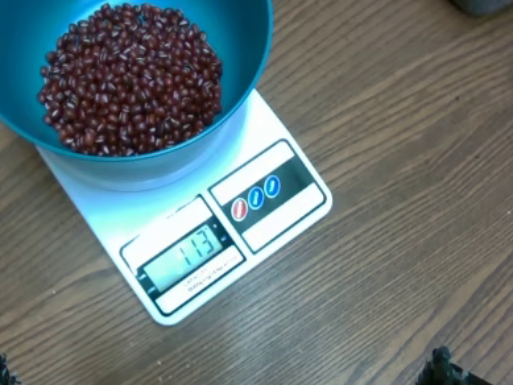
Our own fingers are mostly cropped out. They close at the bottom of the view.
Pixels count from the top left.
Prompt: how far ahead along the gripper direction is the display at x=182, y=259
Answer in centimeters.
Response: About 18.3 cm.

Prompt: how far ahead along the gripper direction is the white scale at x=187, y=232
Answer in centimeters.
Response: About 19.1 cm.

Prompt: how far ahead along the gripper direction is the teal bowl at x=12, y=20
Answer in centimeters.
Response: About 21.8 cm.

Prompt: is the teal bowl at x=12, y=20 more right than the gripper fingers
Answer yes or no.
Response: No.

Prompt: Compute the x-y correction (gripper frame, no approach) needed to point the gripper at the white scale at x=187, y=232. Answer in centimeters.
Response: 2.2 cm left, 6.0 cm down.

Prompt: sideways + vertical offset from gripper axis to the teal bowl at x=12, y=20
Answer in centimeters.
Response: 12.7 cm left, 7.2 cm up.

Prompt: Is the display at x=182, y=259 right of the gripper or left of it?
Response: Left.

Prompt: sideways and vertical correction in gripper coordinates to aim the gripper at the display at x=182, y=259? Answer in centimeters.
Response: 2.6 cm left, 7.6 cm down.

